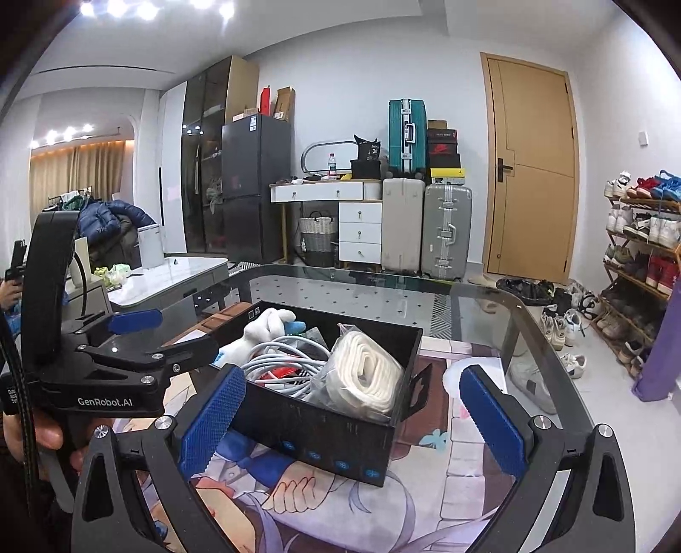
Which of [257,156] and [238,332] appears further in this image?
[257,156]

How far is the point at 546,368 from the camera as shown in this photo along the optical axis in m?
0.29

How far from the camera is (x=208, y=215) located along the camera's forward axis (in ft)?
8.03

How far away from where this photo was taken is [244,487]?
5.49 inches

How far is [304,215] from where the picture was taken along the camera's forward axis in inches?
98.00

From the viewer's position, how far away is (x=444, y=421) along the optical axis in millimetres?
209

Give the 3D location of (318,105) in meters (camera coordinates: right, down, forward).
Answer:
(-0.347, -1.868, 2.072)

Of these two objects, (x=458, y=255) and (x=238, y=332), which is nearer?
(x=238, y=332)

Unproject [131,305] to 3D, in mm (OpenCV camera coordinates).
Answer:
(-748, 36, 644)

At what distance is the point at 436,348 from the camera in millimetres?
324

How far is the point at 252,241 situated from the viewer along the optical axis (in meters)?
2.27

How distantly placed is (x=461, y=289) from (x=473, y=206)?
1.81 metres

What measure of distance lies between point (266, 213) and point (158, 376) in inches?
91.35

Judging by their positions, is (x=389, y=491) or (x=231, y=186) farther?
(x=231, y=186)

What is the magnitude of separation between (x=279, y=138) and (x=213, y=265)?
1732 mm

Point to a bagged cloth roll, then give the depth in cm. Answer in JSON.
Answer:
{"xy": [366, 374], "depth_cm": 16.6}

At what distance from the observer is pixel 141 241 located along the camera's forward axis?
1.02 metres

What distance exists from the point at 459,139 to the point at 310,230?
5.044ft
